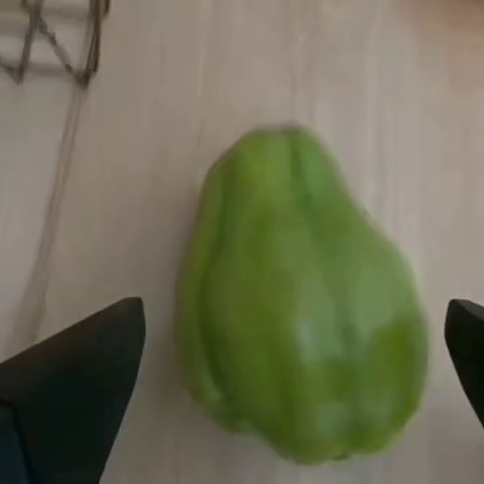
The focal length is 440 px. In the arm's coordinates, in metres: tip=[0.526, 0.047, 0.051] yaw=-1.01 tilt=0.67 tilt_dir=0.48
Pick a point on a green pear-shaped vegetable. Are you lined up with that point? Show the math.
Green pear-shaped vegetable: at (301, 324)
Where the gripper would land, going straight down: (301, 317)
Error right in the image ≈ -0.001 m
Error up in the image ≈ -0.003 m
Image right, in the arm's axes = (cos(yaw), sin(yaw)) = (cos(-1.01), sin(-1.01)) = (0.532, -0.847)
Image up, in the arm's axes = (-sin(yaw), cos(yaw)) = (0.847, 0.532)
Move = error right × image right + error up × image up = -0.001 × (0.532, -0.847) + (-0.003) × (0.847, 0.532) = (-0.003, -0.001) m
New position = tip + move = (0.526, 0.047) + (-0.003, -0.001) = (0.523, 0.046) m
Distance to move = √((-0.003)² + (-0.001)²) = 0.003 m
Lined up (within 0.02 m)? 0.003 < 0.02, so yes
